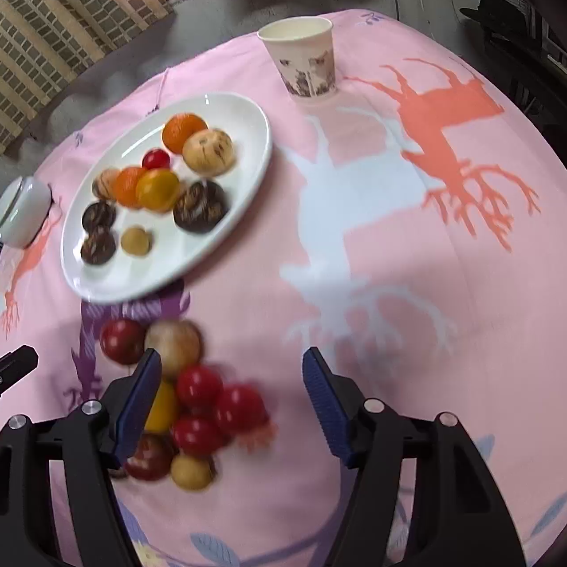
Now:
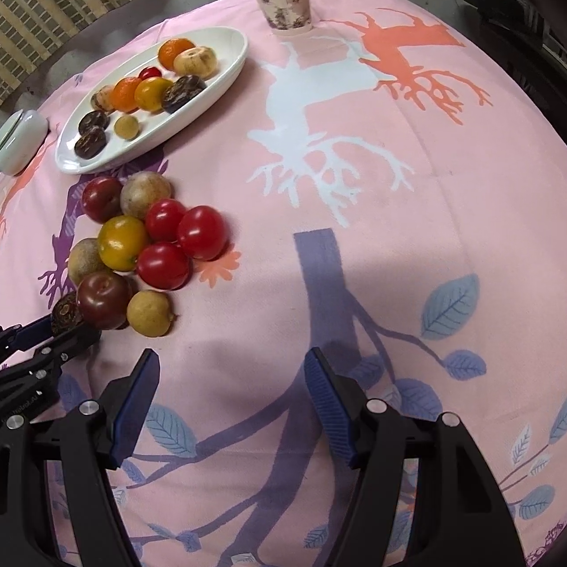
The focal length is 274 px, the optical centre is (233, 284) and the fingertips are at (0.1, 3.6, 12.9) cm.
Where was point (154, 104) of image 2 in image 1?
[162, 203]
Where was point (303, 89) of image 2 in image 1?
[340, 201]
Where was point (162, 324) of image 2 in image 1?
[204, 481]
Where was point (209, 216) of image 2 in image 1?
[246, 398]
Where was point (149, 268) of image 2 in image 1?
[187, 441]
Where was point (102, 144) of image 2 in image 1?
[111, 251]
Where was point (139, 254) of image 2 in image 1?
[175, 424]
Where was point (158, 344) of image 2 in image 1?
[200, 494]
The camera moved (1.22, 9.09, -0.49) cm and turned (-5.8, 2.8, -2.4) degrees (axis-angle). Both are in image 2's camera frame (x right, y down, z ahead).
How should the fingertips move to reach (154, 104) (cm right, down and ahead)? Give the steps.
In image 1: (162, 203)
Lens distortion: too large to triangulate
Estimated depth ~ 21.9 cm
Right of the camera ~ -7.8 cm
Down from the camera ~ -17.7 cm
From the fingertips = (right, down, depth) - fingertips = (-7.8, -17.7, 21.9) - (0.1, 3.6, 12.9) = (-7.9, -21.3, 9.0) cm
Would closing now pinch that exact spot? no
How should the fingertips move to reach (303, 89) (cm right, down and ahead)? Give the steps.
In image 1: (340, 201)
Lens distortion: too large to triangulate
Estimated depth ~ 18.3 cm
Right of the camera ~ 5.9 cm
Down from the camera ~ -16.5 cm
From the fingertips = (right, down, depth) - fingertips = (5.9, -16.5, 18.3) - (0.1, 3.6, 12.9) = (5.8, -20.1, 5.4) cm
Would closing now pinch that exact spot? no
